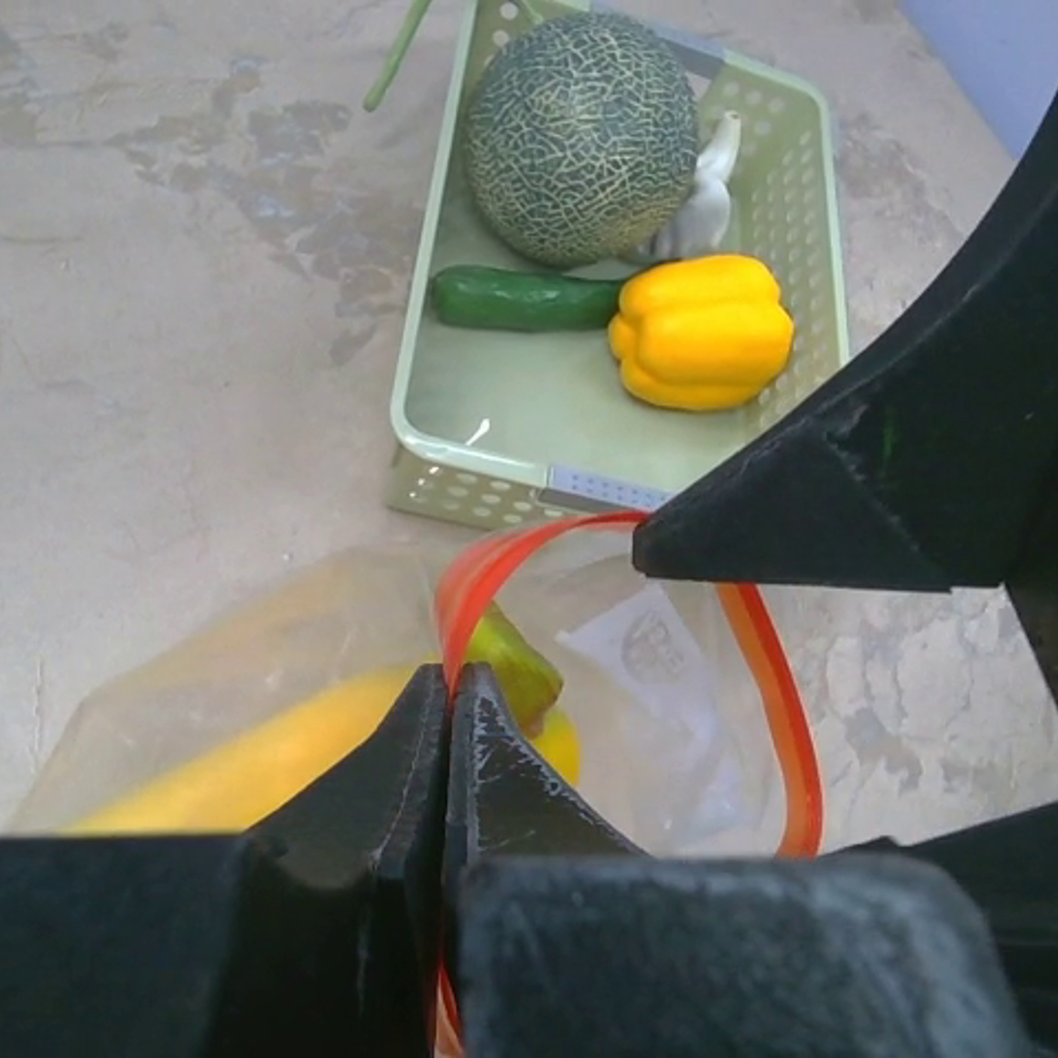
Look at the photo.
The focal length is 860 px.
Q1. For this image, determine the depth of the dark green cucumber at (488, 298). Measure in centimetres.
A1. About 43 cm.

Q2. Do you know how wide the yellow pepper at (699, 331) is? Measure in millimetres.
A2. About 91 mm.

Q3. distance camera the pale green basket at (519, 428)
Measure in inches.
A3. About 17 in.

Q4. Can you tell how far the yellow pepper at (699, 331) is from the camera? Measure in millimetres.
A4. About 420 mm.

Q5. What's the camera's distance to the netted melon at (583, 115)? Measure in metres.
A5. About 0.39 m.

